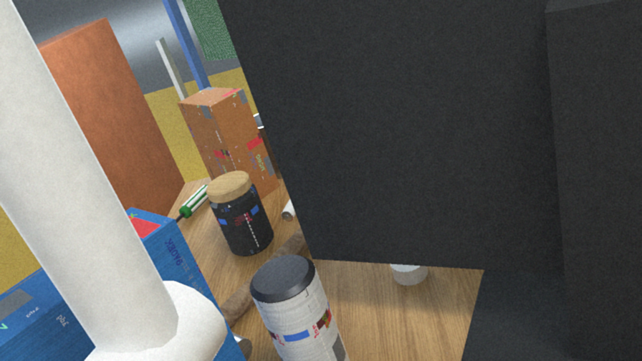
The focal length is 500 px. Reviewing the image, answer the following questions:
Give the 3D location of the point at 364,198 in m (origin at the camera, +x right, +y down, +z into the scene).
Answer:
(0.037, 0.015, 0.426)

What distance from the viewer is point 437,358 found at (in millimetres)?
440

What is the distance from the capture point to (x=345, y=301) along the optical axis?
537mm

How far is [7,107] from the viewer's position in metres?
0.190

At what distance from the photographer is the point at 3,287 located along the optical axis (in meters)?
2.451

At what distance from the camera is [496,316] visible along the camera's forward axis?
44.8cm

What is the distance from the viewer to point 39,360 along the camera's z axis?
0.995 feet

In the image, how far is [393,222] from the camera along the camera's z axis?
16.83 inches

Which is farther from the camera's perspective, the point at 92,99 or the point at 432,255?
the point at 92,99

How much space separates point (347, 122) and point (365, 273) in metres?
0.232

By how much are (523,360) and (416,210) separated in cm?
14.7

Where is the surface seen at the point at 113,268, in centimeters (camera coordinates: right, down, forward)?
(-9.5, 4.0, 23.0)

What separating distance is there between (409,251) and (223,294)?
269 mm

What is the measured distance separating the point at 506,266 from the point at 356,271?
0.205 metres

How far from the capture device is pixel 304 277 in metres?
0.371

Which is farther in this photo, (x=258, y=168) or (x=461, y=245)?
(x=258, y=168)

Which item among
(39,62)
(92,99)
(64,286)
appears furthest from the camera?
(92,99)

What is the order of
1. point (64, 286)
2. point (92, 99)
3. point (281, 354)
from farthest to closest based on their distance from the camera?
point (92, 99) > point (281, 354) > point (64, 286)

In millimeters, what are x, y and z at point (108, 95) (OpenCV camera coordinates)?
(-742, -297, 1756)

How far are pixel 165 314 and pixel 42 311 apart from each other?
10.3 cm

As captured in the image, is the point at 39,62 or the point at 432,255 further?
the point at 432,255

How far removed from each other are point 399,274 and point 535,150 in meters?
0.230

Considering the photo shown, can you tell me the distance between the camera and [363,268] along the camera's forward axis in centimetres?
57.4
